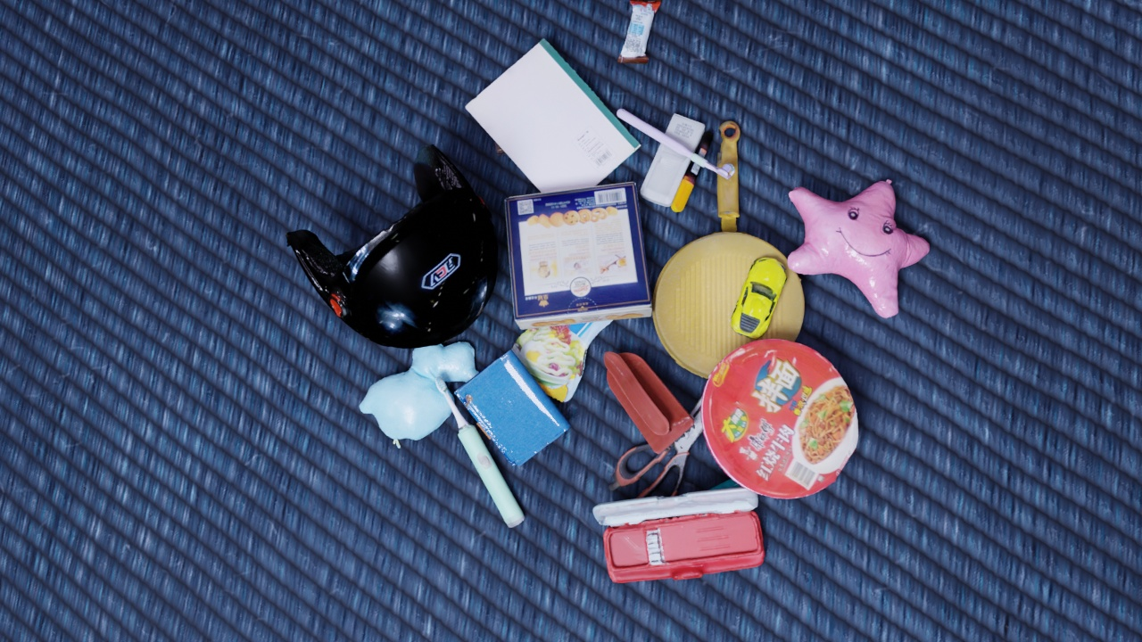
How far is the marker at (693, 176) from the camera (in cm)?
111.7
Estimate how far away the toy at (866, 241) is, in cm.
105.2
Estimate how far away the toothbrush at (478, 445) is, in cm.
109.5
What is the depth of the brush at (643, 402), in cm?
104.7
